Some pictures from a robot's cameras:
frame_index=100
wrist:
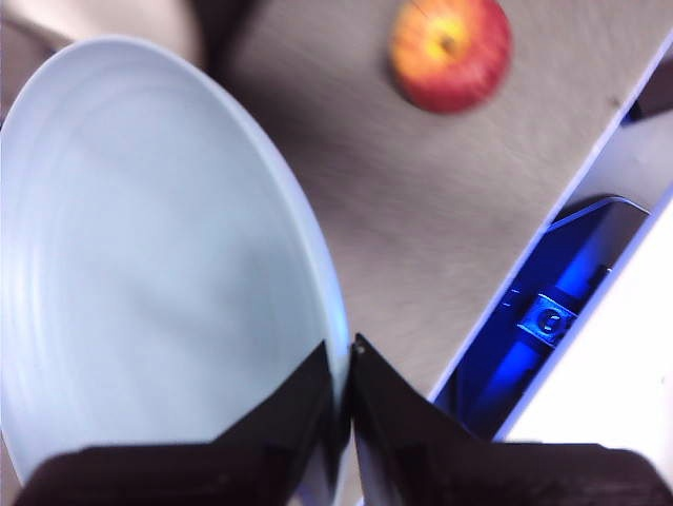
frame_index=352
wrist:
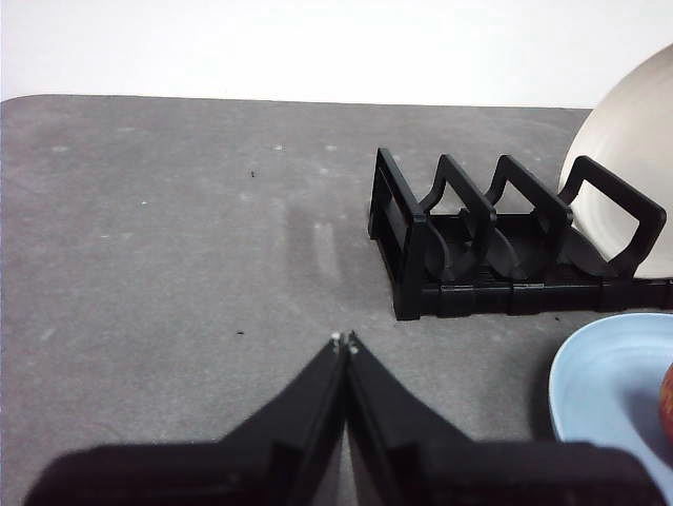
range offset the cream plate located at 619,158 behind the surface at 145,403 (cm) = 15.3
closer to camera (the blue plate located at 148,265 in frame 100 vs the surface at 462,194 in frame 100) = blue plate located at 148,265 in frame 100
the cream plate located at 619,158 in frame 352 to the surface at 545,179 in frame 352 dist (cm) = 14.4
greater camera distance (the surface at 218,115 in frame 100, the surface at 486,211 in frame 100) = surface at 486,211 in frame 100
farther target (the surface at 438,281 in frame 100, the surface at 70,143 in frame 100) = surface at 438,281 in frame 100
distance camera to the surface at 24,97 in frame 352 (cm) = 66.8
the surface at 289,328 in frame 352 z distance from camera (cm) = 30.8
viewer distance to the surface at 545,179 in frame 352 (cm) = 54.9
